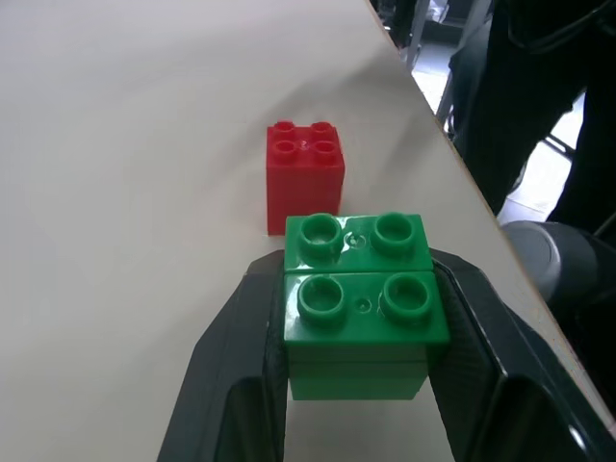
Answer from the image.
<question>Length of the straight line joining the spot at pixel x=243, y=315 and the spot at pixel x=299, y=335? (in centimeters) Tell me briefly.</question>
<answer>distance from the spot at pixel x=243, y=315 to the spot at pixel x=299, y=335 is roughly 1.1cm</answer>
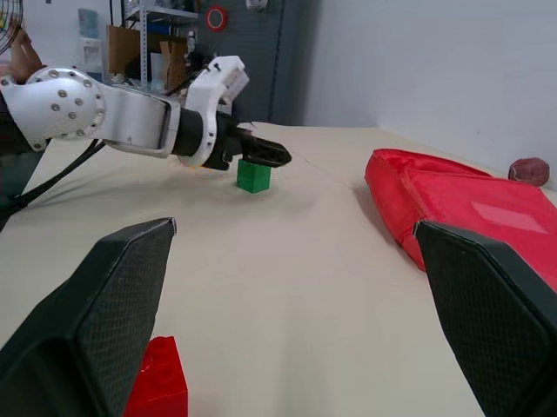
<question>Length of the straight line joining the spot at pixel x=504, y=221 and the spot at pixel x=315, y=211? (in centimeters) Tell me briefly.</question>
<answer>distance from the spot at pixel x=504, y=221 to the spot at pixel x=315, y=211 is roughly 20.5cm</answer>
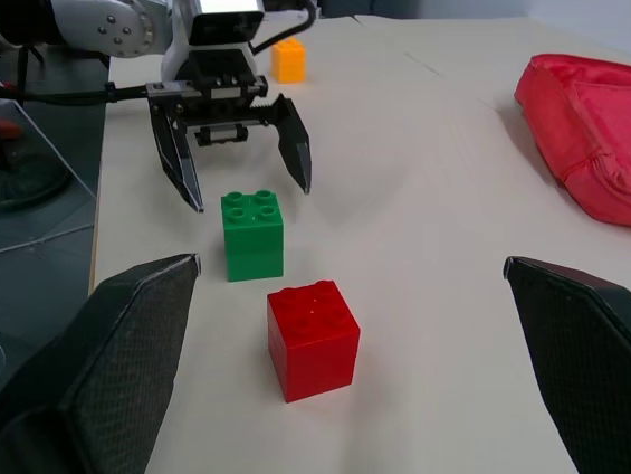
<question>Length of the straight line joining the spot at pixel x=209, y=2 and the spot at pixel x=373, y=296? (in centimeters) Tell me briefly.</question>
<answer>distance from the spot at pixel x=209, y=2 to the spot at pixel x=373, y=296 is roughly 17.9cm</answer>
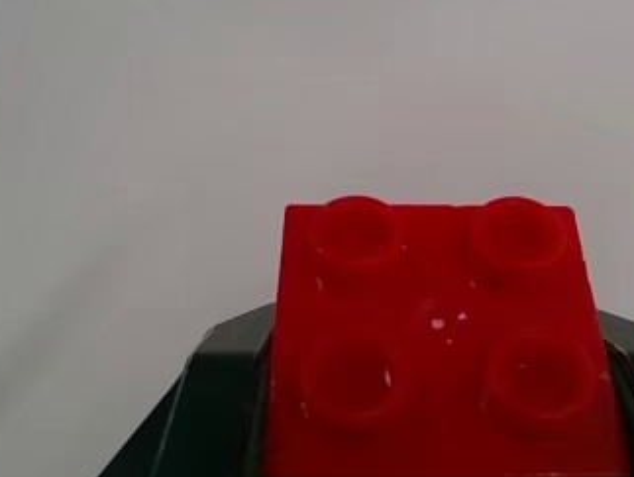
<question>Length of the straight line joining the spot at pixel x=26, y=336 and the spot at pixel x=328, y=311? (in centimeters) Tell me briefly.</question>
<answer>distance from the spot at pixel x=26, y=336 to the spot at pixel x=328, y=311 is roughly 6.8cm</answer>
